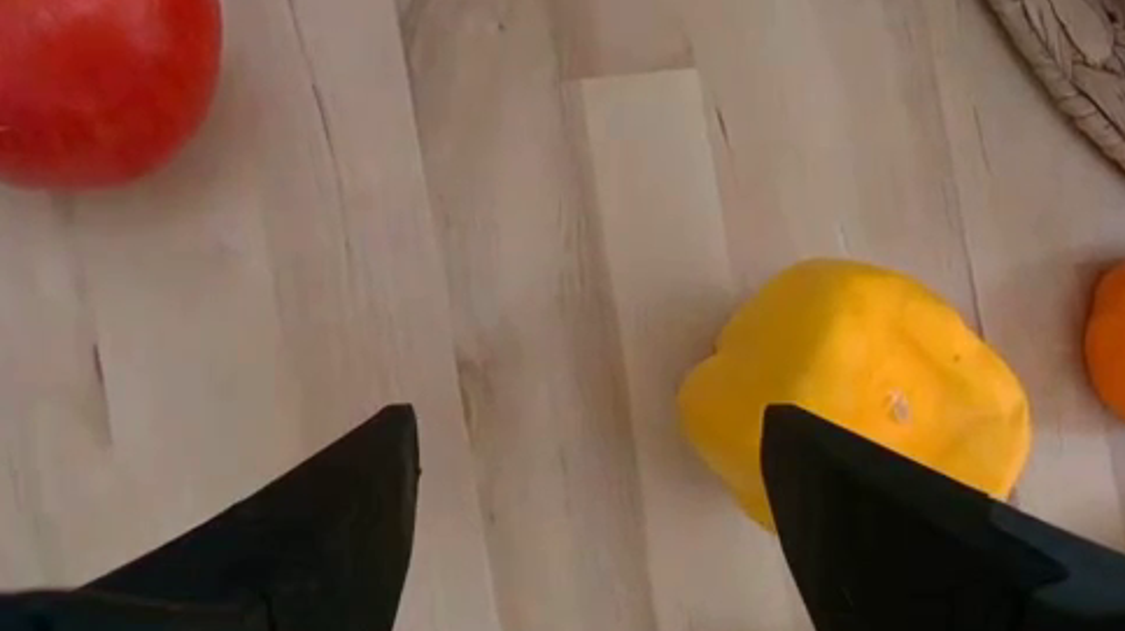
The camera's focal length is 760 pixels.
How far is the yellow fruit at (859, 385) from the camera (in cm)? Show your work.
Physical size ≈ 8.1 cm
Opposite edges: (678, 410), (1008, 366)
Size in pixels = √((1008 − 678)² + (410 − 366)²) = 333 px
Distance = focal length × physical size ÷ size in pixels = 760 × 8.1 ÷ 333 = 18.5 cm
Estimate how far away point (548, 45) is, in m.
0.234
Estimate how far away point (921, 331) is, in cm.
17.8
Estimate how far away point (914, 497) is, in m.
0.075
